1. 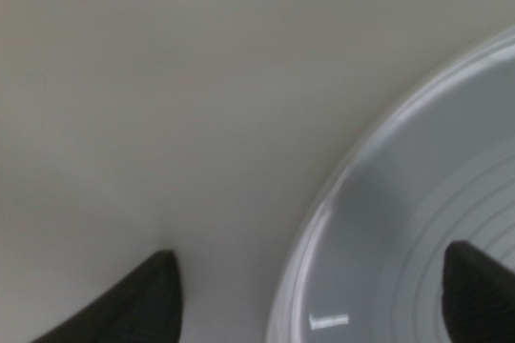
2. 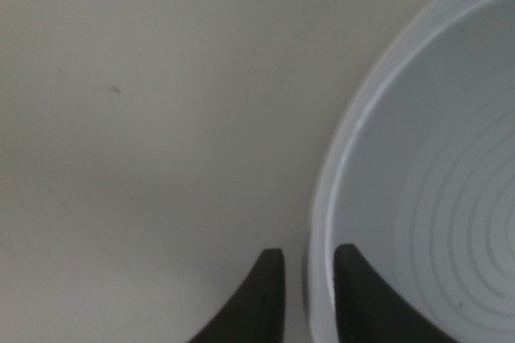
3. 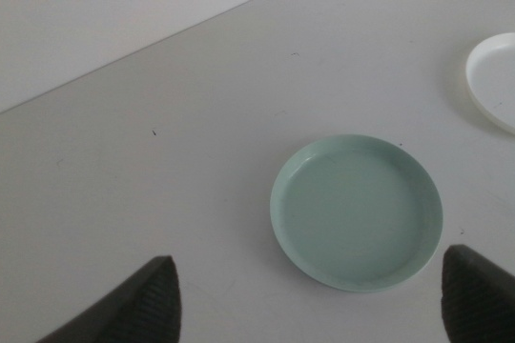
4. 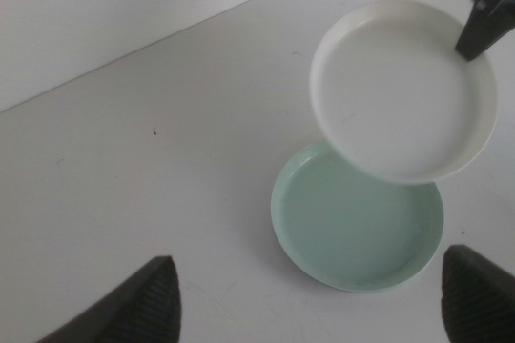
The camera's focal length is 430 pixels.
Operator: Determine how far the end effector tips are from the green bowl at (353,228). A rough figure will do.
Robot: around 374 millimetres
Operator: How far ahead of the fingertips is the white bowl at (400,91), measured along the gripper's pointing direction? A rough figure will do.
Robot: around 313 millimetres
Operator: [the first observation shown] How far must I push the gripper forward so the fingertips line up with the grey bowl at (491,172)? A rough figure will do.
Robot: around 22 millimetres
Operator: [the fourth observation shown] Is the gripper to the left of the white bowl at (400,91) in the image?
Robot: yes
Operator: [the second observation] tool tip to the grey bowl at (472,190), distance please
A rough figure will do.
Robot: around 75 millimetres
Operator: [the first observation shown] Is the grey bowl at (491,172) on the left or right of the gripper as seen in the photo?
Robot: right
